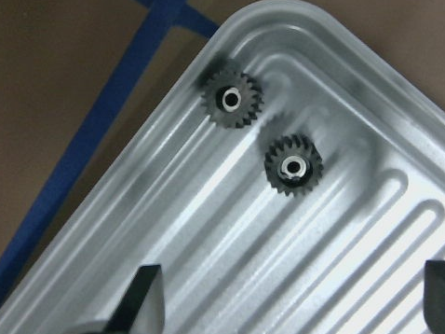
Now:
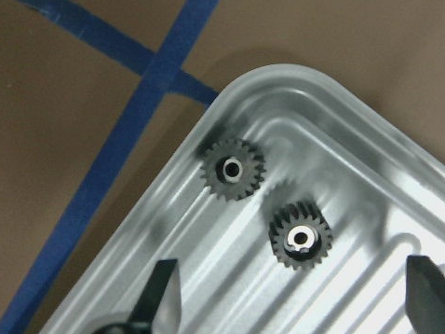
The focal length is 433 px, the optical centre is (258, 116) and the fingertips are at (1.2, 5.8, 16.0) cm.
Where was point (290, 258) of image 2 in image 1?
[282, 184]
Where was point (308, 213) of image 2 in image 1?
[301, 143]
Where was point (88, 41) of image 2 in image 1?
out of view
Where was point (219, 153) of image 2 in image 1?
[219, 82]
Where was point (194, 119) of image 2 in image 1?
[196, 51]
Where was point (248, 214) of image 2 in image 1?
[245, 143]
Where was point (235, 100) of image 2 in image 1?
[236, 33]
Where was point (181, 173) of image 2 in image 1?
[181, 104]
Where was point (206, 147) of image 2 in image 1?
[206, 78]
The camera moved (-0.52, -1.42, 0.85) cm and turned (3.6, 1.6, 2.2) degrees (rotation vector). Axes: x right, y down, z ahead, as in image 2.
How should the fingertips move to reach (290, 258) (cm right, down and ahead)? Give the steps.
Match in image 1: (282, 184)
Lens distortion: small
With the camera's turn undone = (282, 184) rotated by (-3.6, -1.6, -2.2) degrees = (273, 211)
Shift in y = 211 - 258 = -47 px
Pixels from centre = 211 - 116 = 95 px
Depth = (focal length * move down - pixels from centre * move ahead) / shift = (433 * (-1.42) - 95 * 0.85) / (-47) = (-614.86 - 80.75) / (-47) = -695.61 / (-47) = 14.8 cm
Right of the camera = (x - centre x) * depth / focal length = (290 - 258) * 14.8 / 433 = 1.1 cm
Down from the camera = (y - centre y) * depth / focal length = (258 - 116) * 14.8 / 433 = 4.9 cm
Offset = (right, down, depth) - fingertips = (1.1, 4.9, 14.8) - (1.2, 5.8, 16.0) = (-0.1, -0.9, -1.2) cm
Would the fingertips close on that exact spot? maybe
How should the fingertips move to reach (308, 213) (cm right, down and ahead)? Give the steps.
Match in image 1: (301, 143)
Lens distortion: small
With the camera's turn undone = (301, 143) rotated by (-3.6, -1.6, -2.2) degrees = (291, 169)
Shift in y = 169 - 213 = -44 px
Pixels from centre = 169 - 116 = 53 px
Depth = (focal length * move down - pixels from centre * move ahead) / shift = (433 * (-1.42) - 53 * 0.85) / (-44) = (-614.86 - 45.05) / (-44) = -659.91 / (-44) = 15.0 cm
Right of the camera = (x - centre x) * depth / focal length = (308 - 258) * 15.0 / 433 = 1.7 cm
Down from the camera = (y - centre y) * depth / focal length = (213 - 116) * 15.0 / 433 = 3.4 cm
Offset = (right, down, depth) - fingertips = (1.7, 3.4, 15.0) - (1.2, 5.8, 16.0) = (0.5, -2.4, -1.0) cm
Would the fingertips close on that exact spot? no
